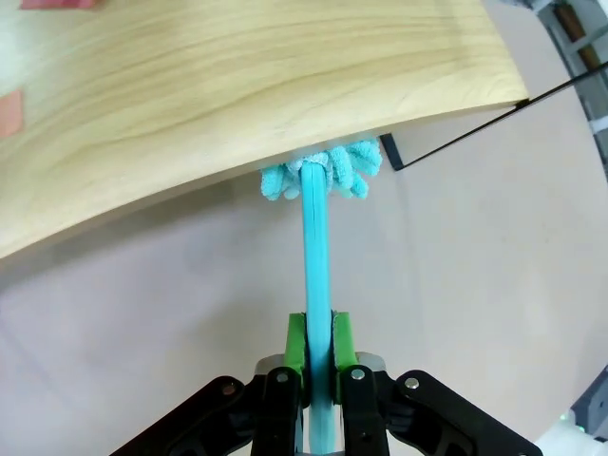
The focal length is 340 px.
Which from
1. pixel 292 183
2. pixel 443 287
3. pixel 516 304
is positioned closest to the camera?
pixel 292 183

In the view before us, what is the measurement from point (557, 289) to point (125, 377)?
478 millimetres

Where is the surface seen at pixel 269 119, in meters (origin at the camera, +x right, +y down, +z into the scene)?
(-0.013, -0.038, 0.110)

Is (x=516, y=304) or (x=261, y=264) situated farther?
(x=516, y=304)

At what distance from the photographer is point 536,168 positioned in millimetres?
355

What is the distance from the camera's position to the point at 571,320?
35.9 cm

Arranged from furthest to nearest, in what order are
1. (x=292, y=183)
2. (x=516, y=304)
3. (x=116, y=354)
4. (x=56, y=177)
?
(x=516, y=304)
(x=116, y=354)
(x=292, y=183)
(x=56, y=177)

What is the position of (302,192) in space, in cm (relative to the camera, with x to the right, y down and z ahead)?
(-0.2, -1.6, 13.1)

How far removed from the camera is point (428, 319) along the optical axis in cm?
30.1

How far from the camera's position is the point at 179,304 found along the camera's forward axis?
0.821ft

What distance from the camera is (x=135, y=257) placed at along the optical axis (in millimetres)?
245

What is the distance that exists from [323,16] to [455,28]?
0.226ft

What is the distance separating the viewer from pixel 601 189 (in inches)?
15.80

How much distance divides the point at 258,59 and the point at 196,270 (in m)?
0.183

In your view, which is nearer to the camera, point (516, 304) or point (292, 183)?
point (292, 183)

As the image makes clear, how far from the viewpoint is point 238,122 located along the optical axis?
10.8 cm

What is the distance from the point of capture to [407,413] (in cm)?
9.2

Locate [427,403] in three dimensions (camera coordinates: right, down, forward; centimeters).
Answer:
(3.5, 5.0, 8.8)

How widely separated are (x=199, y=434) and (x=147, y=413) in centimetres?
20.1

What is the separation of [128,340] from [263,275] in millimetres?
122

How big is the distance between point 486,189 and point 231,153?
0.310 metres

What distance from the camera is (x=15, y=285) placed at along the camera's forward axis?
0.214 m

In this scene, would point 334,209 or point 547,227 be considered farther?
point 547,227
